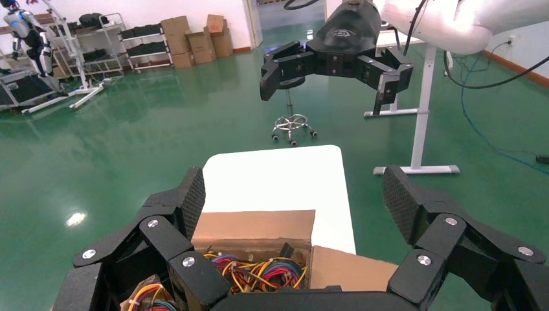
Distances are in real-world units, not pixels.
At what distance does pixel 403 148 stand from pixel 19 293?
2.710 metres

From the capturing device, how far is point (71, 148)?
318.7cm

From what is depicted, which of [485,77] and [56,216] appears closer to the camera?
[56,216]

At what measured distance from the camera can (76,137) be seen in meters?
3.420

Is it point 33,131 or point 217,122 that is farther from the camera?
point 33,131

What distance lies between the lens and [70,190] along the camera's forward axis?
248.7 centimetres

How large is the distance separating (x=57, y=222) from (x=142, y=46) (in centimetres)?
468.2

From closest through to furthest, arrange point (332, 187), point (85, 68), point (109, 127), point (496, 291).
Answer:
1. point (496, 291)
2. point (332, 187)
3. point (109, 127)
4. point (85, 68)

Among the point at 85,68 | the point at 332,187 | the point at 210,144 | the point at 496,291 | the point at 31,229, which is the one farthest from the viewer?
the point at 85,68

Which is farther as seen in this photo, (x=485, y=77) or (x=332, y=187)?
(x=485, y=77)

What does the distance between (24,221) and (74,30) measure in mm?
4988

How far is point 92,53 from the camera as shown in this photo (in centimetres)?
584.9

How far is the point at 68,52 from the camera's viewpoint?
546.1 centimetres

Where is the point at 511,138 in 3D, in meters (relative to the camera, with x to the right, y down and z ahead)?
(1.770, -0.148, 2.086)

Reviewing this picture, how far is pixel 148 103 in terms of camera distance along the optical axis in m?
4.055

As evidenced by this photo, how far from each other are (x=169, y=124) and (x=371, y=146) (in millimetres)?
2354

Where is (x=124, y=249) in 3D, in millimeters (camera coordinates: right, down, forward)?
(-54, 33, 101)

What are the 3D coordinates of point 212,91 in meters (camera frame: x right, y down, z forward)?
(-0.903, -0.970, 4.074)

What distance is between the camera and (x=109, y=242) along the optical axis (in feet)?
0.326

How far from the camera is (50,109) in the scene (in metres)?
4.377

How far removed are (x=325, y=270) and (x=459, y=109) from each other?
9.140ft

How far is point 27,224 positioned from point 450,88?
406.8cm

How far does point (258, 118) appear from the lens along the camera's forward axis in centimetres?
309.2
